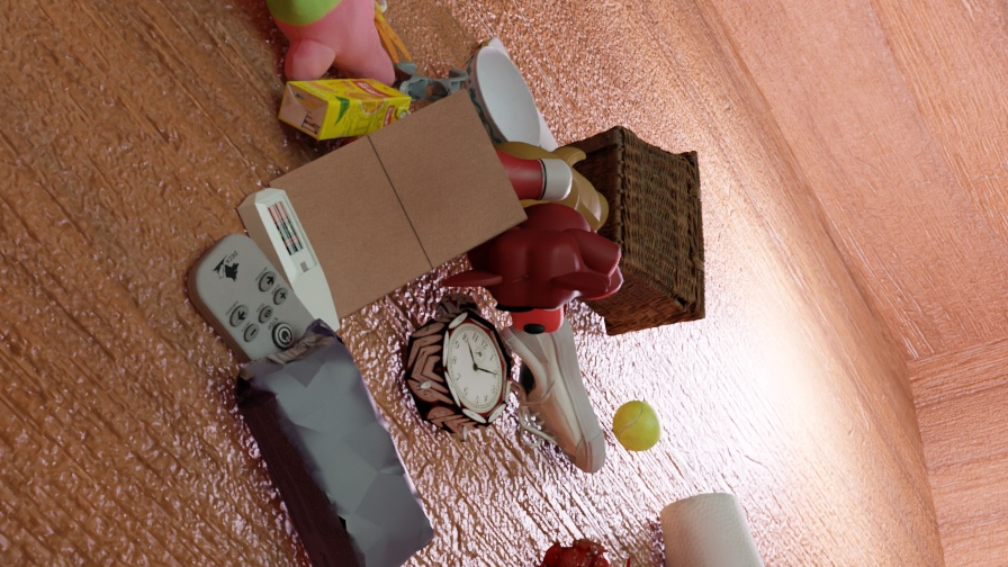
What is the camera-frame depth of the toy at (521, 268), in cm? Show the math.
Edge pixels: (442, 283), (620, 251)
Physical size across the view: about 18.2 cm
Apparent size = sqrt((620 - 442)^2 + (283 - 251)^2) = 181 px
Focal length: about 1030 px
Distance = focal length * physical size / apparent size = 1030 * 18.2 / 181 = 103.6 cm
